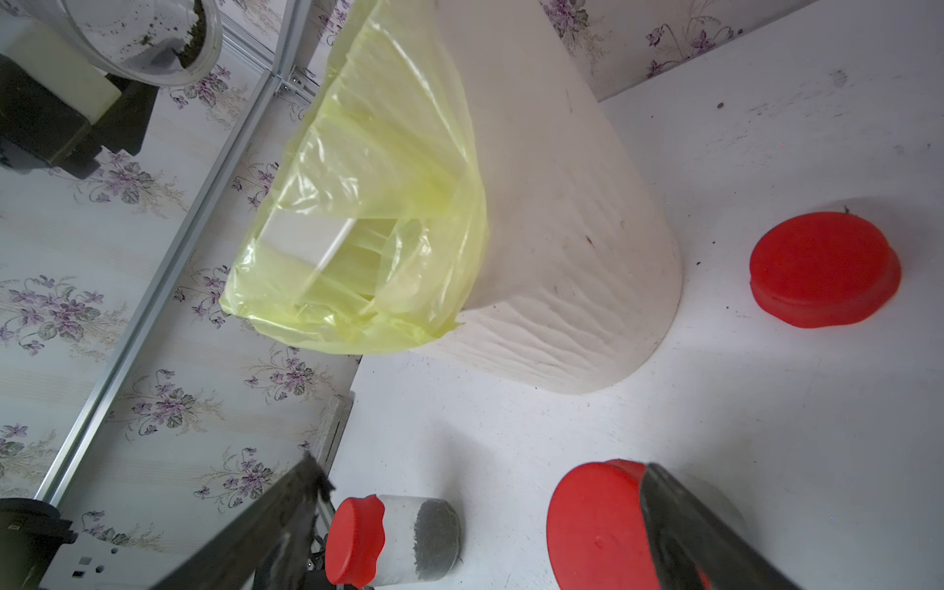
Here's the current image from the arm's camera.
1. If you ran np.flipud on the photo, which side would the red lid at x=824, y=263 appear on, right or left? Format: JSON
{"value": "right"}
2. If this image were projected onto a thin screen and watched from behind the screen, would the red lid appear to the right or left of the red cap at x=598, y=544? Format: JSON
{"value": "left"}
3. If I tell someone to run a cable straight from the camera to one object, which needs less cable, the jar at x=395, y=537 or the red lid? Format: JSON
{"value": "the red lid"}
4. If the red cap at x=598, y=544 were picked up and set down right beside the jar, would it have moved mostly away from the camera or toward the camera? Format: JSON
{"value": "away from the camera"}
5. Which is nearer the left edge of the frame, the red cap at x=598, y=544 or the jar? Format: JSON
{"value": "the jar"}
